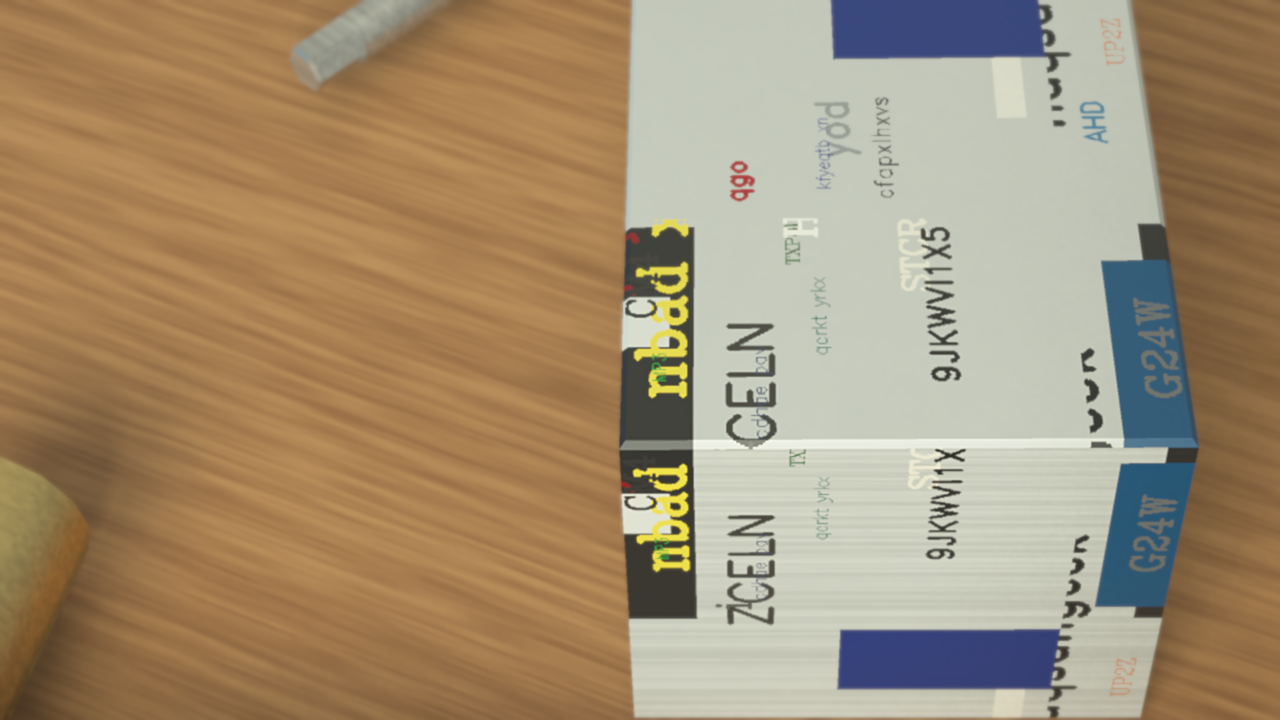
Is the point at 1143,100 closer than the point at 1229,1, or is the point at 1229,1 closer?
the point at 1143,100

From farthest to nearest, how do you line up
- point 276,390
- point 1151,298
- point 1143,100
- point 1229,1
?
1. point 1229,1
2. point 276,390
3. point 1143,100
4. point 1151,298

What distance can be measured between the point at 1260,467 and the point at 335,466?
13.6cm

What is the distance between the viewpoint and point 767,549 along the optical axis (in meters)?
0.323

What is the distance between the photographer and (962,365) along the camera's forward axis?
31.4 centimetres

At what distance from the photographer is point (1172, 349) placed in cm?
31.5

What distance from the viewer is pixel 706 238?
0.329m

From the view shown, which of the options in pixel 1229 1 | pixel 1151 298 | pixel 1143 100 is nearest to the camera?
pixel 1151 298

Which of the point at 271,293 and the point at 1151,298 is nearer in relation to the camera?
the point at 1151,298

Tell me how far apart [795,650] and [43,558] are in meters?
0.103

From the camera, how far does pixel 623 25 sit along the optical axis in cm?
44.4

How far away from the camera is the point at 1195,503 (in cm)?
37.5

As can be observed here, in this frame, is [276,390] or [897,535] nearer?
[897,535]

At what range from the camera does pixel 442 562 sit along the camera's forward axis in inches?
14.67

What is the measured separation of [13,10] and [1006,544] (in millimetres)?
219

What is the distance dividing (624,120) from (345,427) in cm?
7.6

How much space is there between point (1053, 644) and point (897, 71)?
0.259 ft

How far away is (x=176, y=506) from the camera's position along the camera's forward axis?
0.381 meters

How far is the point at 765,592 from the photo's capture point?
1.085ft

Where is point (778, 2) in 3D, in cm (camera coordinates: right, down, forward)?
(1.9, -4.9, 35.7)

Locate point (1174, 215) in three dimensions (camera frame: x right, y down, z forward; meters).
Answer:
(0.085, -0.023, 0.412)

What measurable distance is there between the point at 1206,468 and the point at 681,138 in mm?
98

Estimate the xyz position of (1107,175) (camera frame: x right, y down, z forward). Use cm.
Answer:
(6.0, -2.4, 33.4)
